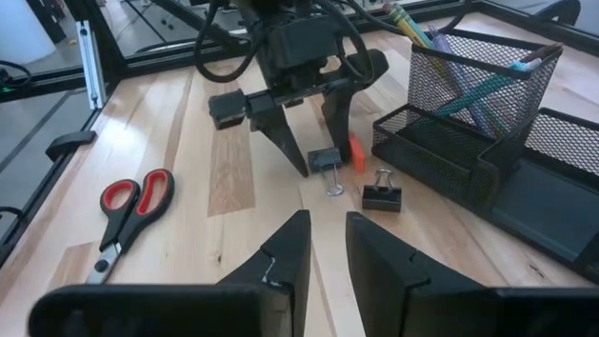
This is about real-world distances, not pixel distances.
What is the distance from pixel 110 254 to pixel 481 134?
1.115ft

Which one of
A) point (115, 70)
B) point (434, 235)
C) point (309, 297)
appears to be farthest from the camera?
point (115, 70)

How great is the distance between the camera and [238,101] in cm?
27.7

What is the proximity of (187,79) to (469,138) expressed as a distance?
0.459m

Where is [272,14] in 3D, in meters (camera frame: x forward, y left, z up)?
(0.278, 0.024, 0.139)

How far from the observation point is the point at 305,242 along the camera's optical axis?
80 millimetres

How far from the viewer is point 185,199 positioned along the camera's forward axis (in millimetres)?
310

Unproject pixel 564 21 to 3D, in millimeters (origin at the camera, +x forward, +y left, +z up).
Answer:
(504, -435, 242)

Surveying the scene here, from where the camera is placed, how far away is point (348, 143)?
0.318 metres

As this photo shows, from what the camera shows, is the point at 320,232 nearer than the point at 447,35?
Yes

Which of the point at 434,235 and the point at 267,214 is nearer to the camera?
the point at 434,235

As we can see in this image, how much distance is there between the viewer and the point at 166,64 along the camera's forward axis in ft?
1.923

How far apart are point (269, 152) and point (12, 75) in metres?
0.581

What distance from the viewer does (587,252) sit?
211mm

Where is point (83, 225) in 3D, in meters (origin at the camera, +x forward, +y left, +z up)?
(0.299, 0.212, -0.055)

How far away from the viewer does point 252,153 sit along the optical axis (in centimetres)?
35.3

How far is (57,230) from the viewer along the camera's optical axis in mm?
297

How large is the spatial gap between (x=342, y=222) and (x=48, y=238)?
279mm

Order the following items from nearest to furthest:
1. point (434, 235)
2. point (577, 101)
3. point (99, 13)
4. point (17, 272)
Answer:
point (434, 235), point (17, 272), point (577, 101), point (99, 13)

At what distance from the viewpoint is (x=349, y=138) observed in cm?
32.1

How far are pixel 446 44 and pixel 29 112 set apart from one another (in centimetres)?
65.0

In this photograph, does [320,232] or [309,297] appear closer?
[309,297]

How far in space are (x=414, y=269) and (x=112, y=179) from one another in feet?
1.214
